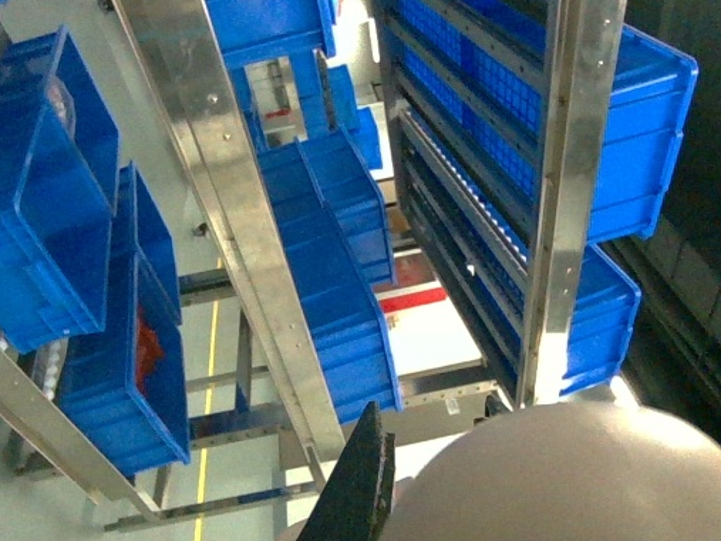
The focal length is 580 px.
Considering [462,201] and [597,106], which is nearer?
[597,106]

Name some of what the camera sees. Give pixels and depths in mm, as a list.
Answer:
- tray (333,298): 1246 mm

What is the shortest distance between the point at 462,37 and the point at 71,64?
1.09 metres

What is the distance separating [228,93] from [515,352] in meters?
1.02

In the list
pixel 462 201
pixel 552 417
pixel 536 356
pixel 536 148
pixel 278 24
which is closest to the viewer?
pixel 552 417

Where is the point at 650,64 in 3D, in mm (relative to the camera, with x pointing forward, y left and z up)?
(937, -477, 339)

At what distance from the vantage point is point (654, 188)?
1.06 meters

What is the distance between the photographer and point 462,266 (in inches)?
67.95

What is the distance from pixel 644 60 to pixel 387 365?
2.490ft

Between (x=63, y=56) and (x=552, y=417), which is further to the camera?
(x=63, y=56)

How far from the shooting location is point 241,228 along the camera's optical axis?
917mm

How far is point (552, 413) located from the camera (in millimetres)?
80

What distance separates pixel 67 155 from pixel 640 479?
1.49 meters

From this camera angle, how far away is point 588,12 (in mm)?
781

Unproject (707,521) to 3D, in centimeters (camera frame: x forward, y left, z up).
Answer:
(6.2, -3.9, -2.8)

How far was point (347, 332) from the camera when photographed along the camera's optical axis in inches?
46.27

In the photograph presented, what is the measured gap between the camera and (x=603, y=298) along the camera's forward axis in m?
1.23

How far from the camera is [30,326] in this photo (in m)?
1.10
